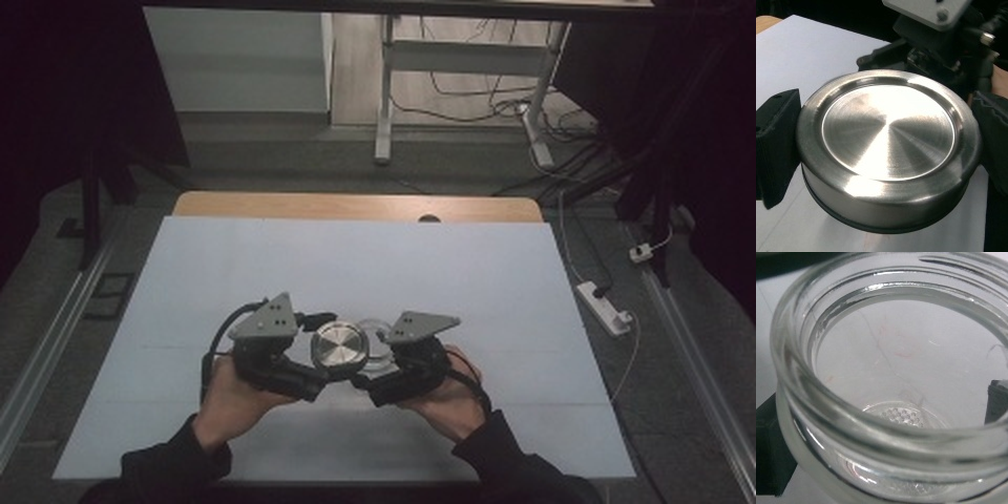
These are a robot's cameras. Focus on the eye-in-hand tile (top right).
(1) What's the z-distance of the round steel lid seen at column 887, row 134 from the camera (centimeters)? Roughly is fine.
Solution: 9
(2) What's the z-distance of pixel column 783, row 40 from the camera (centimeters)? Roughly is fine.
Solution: 47
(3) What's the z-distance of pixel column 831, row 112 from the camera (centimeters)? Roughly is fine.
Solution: 10
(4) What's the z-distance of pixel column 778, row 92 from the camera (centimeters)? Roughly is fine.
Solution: 36
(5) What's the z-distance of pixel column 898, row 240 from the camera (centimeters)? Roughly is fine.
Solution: 23
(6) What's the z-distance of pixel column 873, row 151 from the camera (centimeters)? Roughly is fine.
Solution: 9
